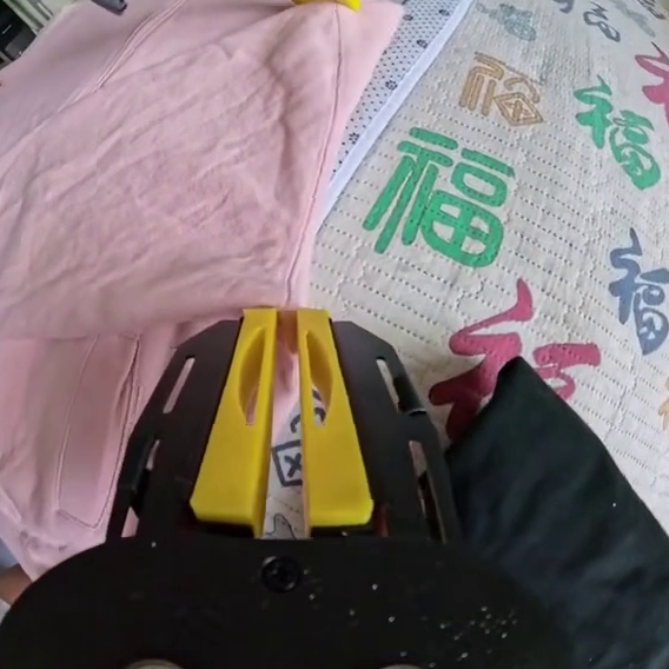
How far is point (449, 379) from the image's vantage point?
0.205 meters

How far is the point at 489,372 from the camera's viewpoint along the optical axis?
0.198 meters

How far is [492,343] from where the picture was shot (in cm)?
19.5

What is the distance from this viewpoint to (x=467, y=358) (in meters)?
0.201

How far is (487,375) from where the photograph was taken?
199mm

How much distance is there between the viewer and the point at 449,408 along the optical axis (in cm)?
20.2
